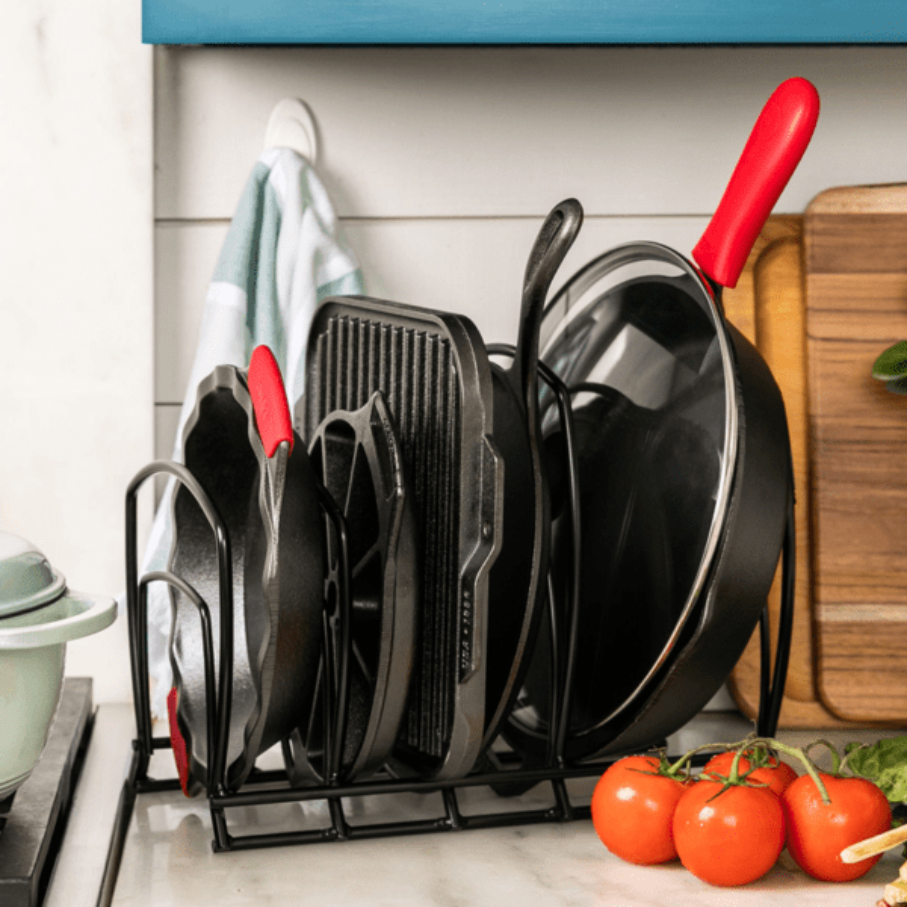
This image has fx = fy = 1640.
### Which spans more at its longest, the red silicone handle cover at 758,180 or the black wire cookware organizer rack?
the black wire cookware organizer rack

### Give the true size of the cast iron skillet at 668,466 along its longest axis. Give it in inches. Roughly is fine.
17 inches

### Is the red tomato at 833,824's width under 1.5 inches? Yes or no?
no

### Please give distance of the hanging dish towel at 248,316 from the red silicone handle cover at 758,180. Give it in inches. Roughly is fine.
17 inches

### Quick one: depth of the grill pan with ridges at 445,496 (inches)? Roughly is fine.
39 inches

